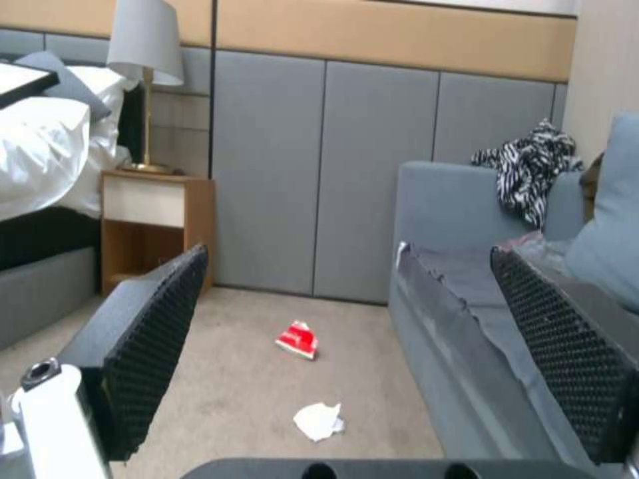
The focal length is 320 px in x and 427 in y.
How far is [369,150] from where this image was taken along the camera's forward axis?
1483mm

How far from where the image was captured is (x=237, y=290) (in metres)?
1.548

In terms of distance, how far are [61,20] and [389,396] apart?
1826 mm

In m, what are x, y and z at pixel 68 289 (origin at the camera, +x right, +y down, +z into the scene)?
(-0.910, 0.137, 1.158)

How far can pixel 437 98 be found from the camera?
1.451 m

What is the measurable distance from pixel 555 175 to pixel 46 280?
1.852 meters

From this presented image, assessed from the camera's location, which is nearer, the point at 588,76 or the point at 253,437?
the point at 253,437

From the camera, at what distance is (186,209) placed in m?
1.290

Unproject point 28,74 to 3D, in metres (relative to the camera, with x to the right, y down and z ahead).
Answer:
(-0.969, -0.404, 1.069)

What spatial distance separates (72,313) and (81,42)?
0.947 m

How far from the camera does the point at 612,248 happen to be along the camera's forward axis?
780 mm

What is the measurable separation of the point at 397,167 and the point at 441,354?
85.3 cm

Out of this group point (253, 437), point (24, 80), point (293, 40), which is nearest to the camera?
point (253, 437)

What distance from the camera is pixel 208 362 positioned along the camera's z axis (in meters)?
0.965

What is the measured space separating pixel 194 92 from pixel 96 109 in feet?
1.290

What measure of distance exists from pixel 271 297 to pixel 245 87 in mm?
726

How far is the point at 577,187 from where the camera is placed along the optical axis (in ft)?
3.802

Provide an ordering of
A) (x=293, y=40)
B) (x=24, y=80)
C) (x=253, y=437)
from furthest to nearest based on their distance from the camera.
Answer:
(x=293, y=40)
(x=24, y=80)
(x=253, y=437)

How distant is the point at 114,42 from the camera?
127.2cm

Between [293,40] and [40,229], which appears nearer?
[40,229]

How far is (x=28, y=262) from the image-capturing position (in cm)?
102.5

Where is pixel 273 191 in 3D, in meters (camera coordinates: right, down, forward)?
(-0.224, -0.162, 1.522)

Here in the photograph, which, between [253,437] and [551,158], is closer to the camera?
[253,437]
